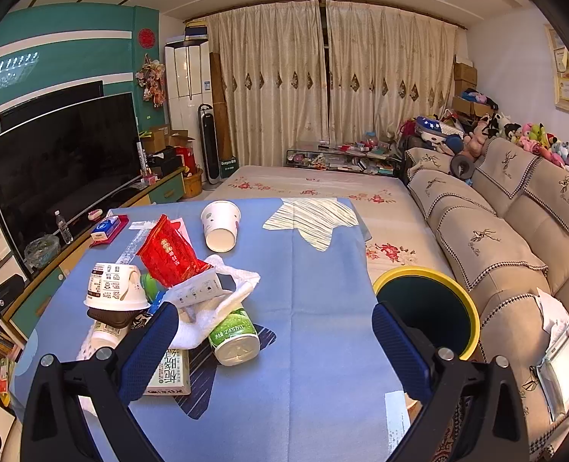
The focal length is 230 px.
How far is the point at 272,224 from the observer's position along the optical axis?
0.462 meters

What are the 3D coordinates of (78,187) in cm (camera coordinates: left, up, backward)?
(150.9, 34.5, -120.7)

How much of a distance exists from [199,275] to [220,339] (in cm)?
7.3

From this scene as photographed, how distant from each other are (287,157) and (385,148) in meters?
1.107

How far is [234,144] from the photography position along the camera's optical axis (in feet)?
9.025

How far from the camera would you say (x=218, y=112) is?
7.838 ft

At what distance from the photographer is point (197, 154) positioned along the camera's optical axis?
2.346 metres

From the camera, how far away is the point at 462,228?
952 mm

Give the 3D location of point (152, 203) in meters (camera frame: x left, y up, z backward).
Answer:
(1.103, 0.237, -1.733)

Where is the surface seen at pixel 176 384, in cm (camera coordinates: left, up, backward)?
(10.4, -15.0, -17.4)

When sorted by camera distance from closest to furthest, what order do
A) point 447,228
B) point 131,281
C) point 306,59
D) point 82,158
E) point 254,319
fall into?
1. point 131,281
2. point 254,319
3. point 447,228
4. point 82,158
5. point 306,59

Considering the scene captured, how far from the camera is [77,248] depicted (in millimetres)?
1028

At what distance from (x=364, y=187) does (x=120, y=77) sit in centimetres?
255.6

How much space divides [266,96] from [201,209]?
2415 mm

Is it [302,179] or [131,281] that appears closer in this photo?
[131,281]

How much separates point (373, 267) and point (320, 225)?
760 millimetres

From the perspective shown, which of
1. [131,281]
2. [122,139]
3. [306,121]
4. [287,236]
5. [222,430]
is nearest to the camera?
[222,430]

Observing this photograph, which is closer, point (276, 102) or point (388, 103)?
point (388, 103)

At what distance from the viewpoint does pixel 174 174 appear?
6.452 ft

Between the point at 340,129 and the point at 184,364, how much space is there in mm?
2822

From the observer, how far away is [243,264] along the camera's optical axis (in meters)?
0.369

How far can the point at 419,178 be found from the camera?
161.4 centimetres

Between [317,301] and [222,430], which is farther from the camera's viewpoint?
[317,301]
